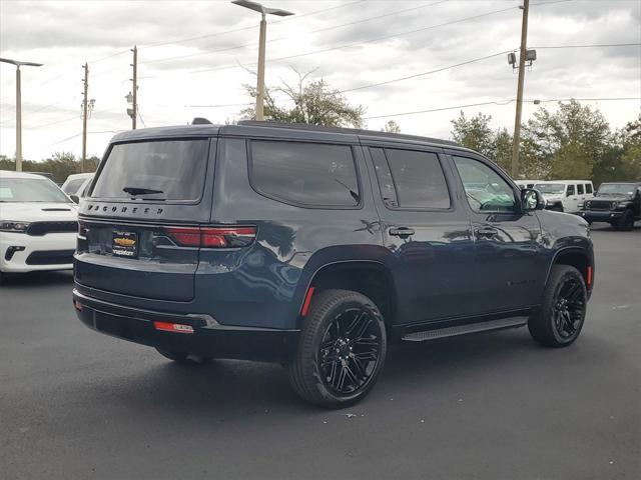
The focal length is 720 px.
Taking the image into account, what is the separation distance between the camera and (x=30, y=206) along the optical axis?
35.1ft

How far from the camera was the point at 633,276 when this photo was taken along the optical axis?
12.4 metres

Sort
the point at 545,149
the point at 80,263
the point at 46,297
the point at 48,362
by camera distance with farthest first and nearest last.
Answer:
the point at 545,149, the point at 46,297, the point at 48,362, the point at 80,263

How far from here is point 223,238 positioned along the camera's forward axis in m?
4.29

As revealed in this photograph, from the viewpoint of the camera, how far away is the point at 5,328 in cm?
731

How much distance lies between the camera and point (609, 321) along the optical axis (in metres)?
8.05

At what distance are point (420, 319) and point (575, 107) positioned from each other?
71461mm

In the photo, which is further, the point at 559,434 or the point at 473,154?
the point at 473,154

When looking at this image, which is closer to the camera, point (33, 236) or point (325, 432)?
point (325, 432)

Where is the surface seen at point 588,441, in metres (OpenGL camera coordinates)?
(1.56, -1.17, -4.19)

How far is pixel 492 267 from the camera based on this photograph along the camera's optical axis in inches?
227

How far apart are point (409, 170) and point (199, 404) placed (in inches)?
89.4

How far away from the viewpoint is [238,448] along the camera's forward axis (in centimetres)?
404

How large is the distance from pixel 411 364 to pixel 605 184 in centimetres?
2435

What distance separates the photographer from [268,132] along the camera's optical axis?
468 cm

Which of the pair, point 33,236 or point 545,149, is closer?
point 33,236

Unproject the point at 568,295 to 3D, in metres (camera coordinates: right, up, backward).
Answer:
(2.30, -0.52, -6.68)

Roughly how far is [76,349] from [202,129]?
2.86 meters

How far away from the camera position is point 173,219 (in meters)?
4.38

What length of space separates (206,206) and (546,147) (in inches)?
2936

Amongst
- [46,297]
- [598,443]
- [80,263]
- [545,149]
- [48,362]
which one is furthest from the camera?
[545,149]

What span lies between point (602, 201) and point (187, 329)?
25.0 metres

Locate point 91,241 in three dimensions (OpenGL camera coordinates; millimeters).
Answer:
(-1587, -10, -4996)
